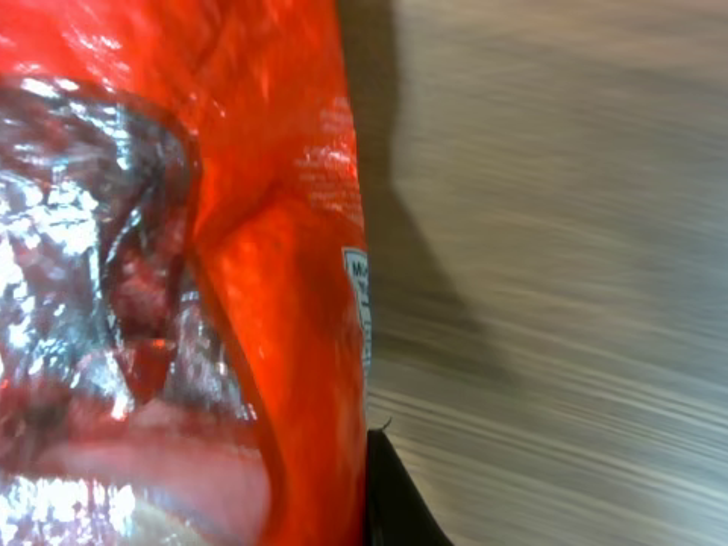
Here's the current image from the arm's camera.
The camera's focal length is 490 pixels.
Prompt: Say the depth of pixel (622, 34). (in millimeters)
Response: ~85 mm.

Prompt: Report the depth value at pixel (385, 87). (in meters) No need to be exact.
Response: ~0.09 m.

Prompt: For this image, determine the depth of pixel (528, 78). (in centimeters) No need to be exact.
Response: ~9 cm.

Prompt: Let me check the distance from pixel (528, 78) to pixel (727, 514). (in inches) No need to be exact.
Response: ~4 in.

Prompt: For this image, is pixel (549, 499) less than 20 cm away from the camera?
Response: Yes.

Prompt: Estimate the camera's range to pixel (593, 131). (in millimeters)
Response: ~91 mm.

